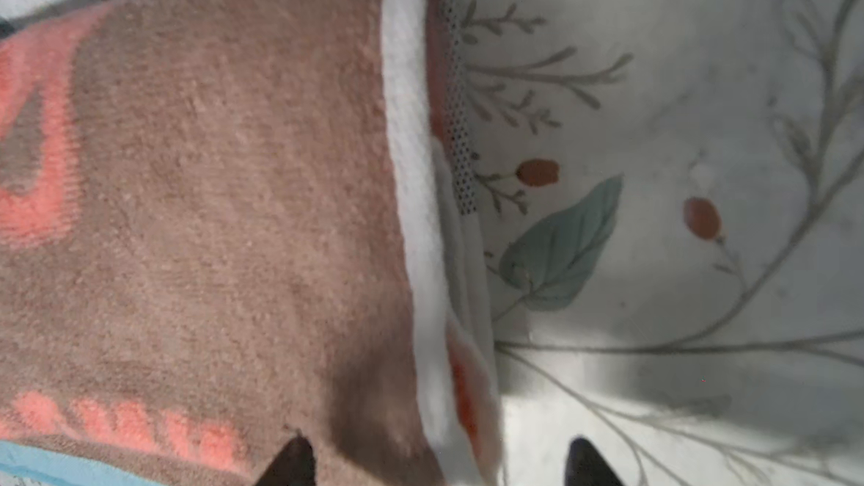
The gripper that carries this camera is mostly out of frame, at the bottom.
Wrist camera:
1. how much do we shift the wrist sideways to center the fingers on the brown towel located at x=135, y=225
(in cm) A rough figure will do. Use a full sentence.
For the fingers to line up with the brown towel located at x=135, y=225, the hand should shift 6 cm left.
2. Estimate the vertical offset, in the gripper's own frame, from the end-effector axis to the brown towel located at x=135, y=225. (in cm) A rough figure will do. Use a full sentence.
In the wrist camera image, the vertical offset of the brown towel located at x=135, y=225 from the gripper's pointing line is 3 cm up.
